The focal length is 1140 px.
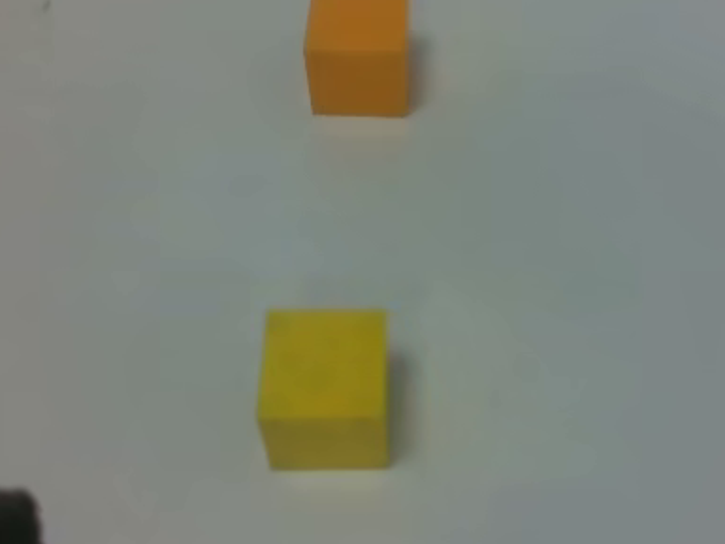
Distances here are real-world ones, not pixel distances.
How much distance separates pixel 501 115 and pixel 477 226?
60mm

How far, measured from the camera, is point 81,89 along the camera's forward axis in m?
0.475

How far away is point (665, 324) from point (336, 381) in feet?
0.423

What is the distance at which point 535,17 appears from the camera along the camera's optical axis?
0.503 metres

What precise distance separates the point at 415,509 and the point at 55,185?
0.189 metres

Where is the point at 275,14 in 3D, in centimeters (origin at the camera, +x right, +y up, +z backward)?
(-3.8, 11.3, -50.3)

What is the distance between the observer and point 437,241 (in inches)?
16.92

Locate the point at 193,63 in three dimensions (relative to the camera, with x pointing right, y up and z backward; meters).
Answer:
(-0.071, 0.088, -0.484)

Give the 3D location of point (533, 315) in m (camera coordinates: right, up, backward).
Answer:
(0.062, -0.016, -0.411)

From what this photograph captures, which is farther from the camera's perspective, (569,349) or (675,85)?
(675,85)

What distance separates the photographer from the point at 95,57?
486 mm

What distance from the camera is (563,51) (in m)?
0.490

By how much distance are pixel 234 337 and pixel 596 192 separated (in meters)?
0.151

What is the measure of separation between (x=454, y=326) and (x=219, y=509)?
10.4 cm

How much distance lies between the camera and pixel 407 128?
464 millimetres

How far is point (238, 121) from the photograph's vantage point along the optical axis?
1.526 feet

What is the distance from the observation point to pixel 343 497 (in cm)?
37.0

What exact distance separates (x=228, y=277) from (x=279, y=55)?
0.383 ft

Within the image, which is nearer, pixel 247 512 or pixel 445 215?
pixel 247 512

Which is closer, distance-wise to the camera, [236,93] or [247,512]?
[247,512]

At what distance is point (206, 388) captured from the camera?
39.3 cm
